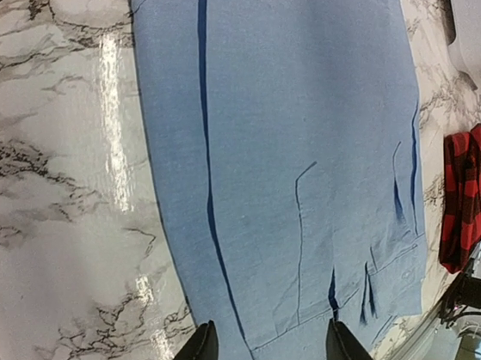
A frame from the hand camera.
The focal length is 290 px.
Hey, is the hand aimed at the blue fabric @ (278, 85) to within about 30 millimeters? no
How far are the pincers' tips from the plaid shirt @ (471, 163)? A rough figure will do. It's 383 millimeters.
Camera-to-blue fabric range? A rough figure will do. Maybe 165 millimeters.
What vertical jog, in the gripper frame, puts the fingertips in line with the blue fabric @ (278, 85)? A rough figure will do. Go 73 millimeters up.
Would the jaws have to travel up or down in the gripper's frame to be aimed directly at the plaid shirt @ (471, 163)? Move the gripper down.
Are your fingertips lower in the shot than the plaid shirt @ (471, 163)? Yes.
